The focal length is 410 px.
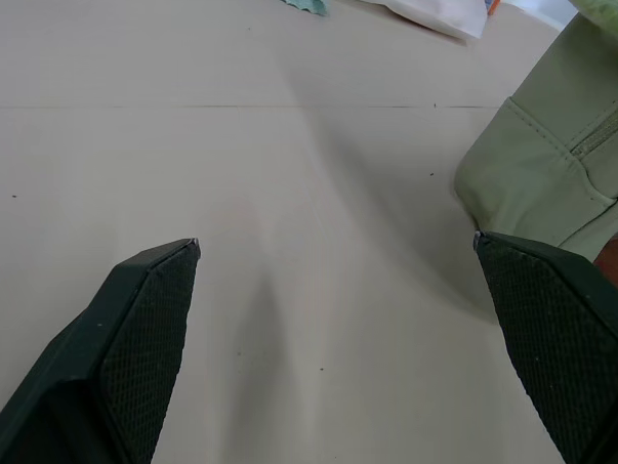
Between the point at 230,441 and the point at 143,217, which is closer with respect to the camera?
the point at 230,441

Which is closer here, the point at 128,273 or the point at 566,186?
the point at 128,273

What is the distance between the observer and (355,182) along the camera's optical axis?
0.787 feet

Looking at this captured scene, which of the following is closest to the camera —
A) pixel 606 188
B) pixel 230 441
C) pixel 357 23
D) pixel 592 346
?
pixel 592 346

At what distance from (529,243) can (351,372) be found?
3.53 inches

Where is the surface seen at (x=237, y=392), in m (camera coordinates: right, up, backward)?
(-0.024, -0.055, -0.136)

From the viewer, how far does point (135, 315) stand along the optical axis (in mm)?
66

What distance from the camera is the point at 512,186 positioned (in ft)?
0.704

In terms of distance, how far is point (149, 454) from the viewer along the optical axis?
0.069m

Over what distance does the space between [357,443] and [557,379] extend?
8.4cm

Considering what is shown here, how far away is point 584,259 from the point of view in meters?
0.075

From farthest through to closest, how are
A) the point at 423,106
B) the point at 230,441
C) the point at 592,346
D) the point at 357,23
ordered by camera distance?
the point at 357,23, the point at 423,106, the point at 230,441, the point at 592,346

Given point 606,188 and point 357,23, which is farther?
point 357,23

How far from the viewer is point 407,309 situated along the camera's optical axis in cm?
18.2

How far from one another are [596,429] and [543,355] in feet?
0.049

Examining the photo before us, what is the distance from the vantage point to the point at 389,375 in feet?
0.512

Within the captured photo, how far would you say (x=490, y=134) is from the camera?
0.229 m

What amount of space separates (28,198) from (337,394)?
0.149 meters

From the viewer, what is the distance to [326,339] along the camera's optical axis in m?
0.161

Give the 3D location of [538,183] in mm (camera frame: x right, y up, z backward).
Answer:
(115, 24, -202)

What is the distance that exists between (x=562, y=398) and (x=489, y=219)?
175 millimetres

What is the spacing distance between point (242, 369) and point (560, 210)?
16.4 centimetres

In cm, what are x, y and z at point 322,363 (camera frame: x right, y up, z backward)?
(0.5, -5.0, -15.3)
